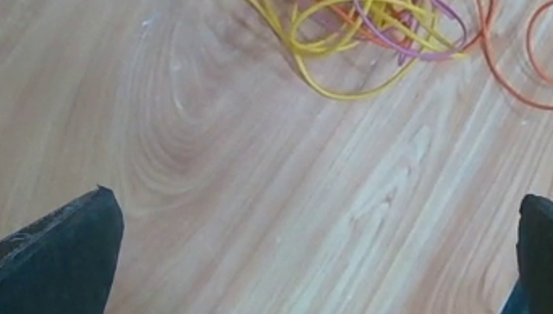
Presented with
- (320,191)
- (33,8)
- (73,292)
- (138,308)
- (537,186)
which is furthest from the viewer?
(537,186)

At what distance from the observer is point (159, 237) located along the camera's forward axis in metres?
0.250

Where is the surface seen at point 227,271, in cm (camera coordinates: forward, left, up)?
(26.1, 1.8, -4.2)

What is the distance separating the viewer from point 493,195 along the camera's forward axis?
0.308 meters

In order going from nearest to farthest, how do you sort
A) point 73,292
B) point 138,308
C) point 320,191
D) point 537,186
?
point 73,292, point 138,308, point 320,191, point 537,186

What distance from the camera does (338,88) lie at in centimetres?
27.4

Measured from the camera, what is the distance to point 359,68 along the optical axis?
0.910ft

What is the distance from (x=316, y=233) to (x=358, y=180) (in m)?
0.027

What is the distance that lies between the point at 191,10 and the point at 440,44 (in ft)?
0.357

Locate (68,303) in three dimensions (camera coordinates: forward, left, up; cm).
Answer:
(12.4, 3.6, -2.5)

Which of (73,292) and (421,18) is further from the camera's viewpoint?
(421,18)

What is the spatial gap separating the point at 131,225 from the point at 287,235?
5.9cm

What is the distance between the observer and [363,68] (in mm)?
278

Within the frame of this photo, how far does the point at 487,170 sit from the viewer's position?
1.002 feet

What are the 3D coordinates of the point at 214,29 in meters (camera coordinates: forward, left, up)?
(0.253, 0.022, 0.046)

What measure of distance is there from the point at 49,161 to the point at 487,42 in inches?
7.36

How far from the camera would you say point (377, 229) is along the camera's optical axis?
0.936ft

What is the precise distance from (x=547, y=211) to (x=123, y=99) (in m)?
0.156

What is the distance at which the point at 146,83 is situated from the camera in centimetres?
24.5

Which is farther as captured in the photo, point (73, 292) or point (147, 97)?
point (147, 97)

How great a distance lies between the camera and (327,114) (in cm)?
27.3

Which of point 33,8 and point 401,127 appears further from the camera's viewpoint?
point 401,127

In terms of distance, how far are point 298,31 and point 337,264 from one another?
9.3 cm
